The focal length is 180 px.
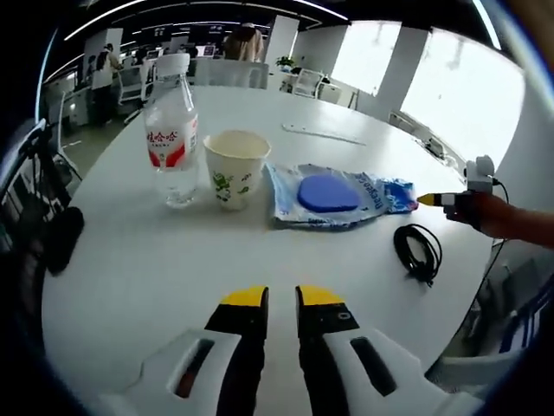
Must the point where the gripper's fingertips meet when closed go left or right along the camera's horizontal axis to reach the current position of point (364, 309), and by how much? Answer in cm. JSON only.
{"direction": "right", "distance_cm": 9.3}

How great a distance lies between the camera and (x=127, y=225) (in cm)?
16.2

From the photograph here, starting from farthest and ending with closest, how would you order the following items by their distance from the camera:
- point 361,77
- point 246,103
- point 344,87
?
point 344,87, point 361,77, point 246,103

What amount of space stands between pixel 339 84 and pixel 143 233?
438.0 cm

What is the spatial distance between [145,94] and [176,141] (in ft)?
9.027

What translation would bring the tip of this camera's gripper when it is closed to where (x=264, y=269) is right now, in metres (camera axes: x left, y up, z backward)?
(0.016, -0.013, -0.053)

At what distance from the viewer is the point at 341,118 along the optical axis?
0.728 meters

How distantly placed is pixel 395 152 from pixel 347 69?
12.291 feet

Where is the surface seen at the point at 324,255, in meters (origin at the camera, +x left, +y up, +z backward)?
(-0.049, -0.056, -0.206)

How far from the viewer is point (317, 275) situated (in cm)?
18.6

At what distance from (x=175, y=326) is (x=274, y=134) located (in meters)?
0.408

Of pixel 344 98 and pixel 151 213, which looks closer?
pixel 151 213

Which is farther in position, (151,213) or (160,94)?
(151,213)

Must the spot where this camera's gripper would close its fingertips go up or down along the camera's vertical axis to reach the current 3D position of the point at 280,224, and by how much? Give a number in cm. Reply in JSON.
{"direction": "up", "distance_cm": 2.9}

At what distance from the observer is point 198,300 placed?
13.8 cm

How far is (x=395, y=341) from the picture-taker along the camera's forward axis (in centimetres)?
13.7

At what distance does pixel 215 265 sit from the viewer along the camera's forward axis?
6.57 inches

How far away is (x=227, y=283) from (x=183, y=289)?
0.043 metres

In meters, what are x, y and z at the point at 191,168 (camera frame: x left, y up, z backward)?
(0.098, 0.042, -0.178)

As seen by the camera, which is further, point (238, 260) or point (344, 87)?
point (344, 87)

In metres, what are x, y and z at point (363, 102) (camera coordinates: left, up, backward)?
(-0.696, 0.903, -1.289)

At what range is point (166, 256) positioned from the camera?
157 millimetres

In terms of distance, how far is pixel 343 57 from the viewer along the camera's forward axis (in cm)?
294.3

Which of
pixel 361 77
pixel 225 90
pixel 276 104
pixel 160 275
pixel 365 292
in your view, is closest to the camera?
pixel 160 275

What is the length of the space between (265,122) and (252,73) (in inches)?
26.71

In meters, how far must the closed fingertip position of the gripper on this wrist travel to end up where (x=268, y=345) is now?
0.069

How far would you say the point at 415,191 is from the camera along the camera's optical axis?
409 millimetres
